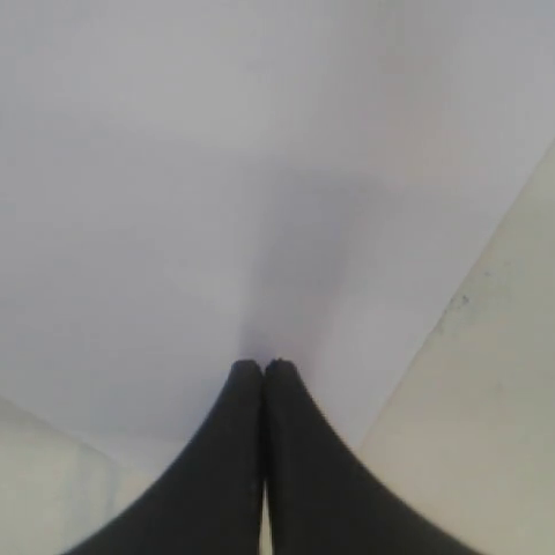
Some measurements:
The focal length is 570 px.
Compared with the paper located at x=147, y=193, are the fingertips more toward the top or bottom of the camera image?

The fingertips are nearer the bottom of the camera image than the paper located at x=147, y=193.

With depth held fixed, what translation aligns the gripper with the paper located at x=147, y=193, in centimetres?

The in-plane displacement between the gripper axis and the paper amounts to 2.5 centimetres to the left and 4.0 centimetres up.

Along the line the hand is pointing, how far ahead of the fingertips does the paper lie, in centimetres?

Ignoring sideways offset, the paper is ahead of the fingertips along the approach axis by 2.2 centimetres.

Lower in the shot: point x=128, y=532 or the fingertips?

Point x=128, y=532 is lower in the shot.

